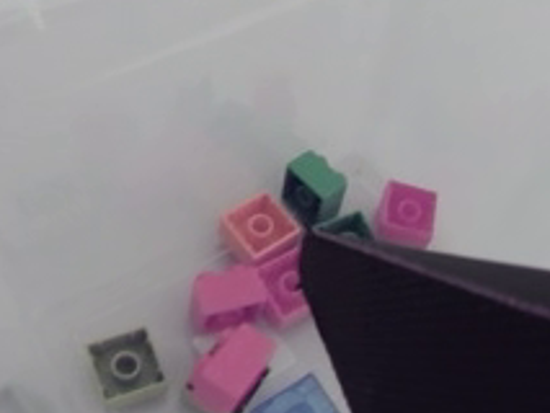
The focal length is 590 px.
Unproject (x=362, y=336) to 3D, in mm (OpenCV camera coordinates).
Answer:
(15, 21, 92)

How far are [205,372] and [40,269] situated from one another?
93mm

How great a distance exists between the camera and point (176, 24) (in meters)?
0.213

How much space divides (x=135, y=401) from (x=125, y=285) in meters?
0.066

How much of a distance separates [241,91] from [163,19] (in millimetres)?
67

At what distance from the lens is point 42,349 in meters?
0.280

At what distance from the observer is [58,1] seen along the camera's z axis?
0.175 metres

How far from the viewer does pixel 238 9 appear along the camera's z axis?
0.229 m

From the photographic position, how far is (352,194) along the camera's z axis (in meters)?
0.363

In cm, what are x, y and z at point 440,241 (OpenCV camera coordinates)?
(10.2, 2.4, 35.2)

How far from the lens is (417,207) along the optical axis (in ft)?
1.094

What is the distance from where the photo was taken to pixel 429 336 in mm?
76

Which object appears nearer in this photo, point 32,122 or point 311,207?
point 32,122

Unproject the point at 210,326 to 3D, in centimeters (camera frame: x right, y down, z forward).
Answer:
(-3.0, 6.0, 28.7)

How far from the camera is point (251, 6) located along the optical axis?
9.17 inches

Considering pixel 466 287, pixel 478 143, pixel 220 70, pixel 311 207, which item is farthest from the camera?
pixel 478 143

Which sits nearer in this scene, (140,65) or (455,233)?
(140,65)

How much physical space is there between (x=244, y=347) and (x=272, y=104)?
0.118 m

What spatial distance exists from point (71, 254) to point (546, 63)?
0.249 meters

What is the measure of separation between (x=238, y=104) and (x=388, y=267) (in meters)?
0.198

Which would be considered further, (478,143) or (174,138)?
(478,143)

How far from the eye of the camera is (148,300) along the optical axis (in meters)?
0.306

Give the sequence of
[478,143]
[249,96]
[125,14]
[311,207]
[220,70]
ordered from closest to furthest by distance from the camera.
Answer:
[125,14] → [220,70] → [249,96] → [311,207] → [478,143]
